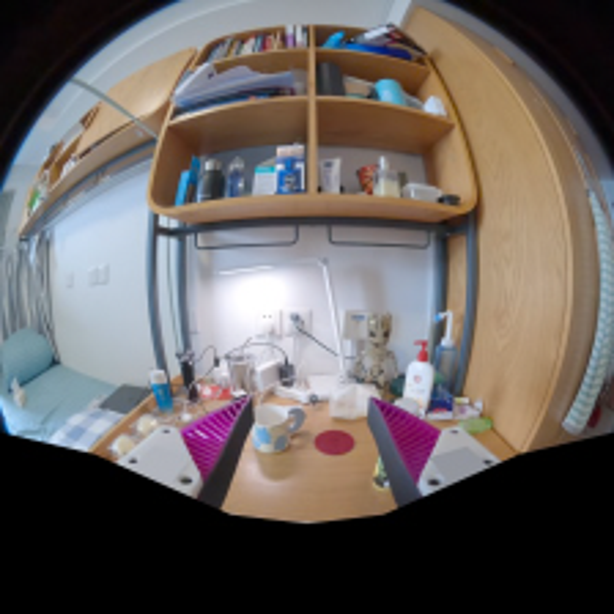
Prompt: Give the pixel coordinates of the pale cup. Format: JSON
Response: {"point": [278, 428]}

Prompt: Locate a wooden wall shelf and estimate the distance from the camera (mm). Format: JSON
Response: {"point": [313, 204], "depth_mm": 498}

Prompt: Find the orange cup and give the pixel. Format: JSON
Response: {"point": null}

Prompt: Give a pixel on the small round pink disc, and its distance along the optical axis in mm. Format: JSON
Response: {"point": [333, 439], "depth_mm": 478}

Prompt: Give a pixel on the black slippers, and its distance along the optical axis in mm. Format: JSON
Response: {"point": null, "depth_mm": null}

